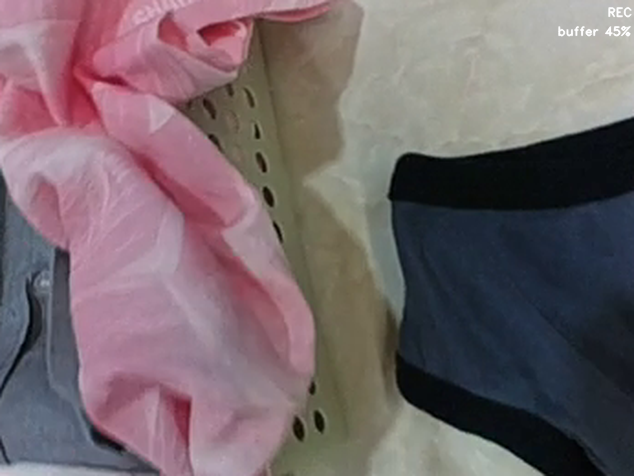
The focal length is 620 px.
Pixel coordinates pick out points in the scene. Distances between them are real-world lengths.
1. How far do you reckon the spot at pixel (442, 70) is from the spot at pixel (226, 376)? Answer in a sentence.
distance from the spot at pixel (442, 70) to the spot at pixel (226, 376) is roughly 15.4 cm
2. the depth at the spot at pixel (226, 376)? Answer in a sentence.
The spot at pixel (226, 376) has a depth from the camera of 14.4 cm.
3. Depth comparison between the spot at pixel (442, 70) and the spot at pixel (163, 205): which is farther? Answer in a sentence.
As for the spot at pixel (442, 70) and the spot at pixel (163, 205), the farther away is the spot at pixel (442, 70).
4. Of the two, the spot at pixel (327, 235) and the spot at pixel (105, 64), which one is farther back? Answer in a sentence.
In terms of distance to the camera, between the spot at pixel (327, 235) and the spot at pixel (105, 64) the larger belongs to the spot at pixel (327, 235).
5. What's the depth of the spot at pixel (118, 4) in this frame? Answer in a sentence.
The spot at pixel (118, 4) is at a depth of 18.7 cm.
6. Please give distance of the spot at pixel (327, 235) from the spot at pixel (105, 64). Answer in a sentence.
In the real scene, the spot at pixel (327, 235) and the spot at pixel (105, 64) are separated by 11.7 cm, point to point.
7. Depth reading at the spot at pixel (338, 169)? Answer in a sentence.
The range from the camera to the spot at pixel (338, 169) is 25.9 cm.
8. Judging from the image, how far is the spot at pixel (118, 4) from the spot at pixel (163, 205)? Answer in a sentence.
The segment joining the spot at pixel (118, 4) and the spot at pixel (163, 205) has a length of 7.9 cm.
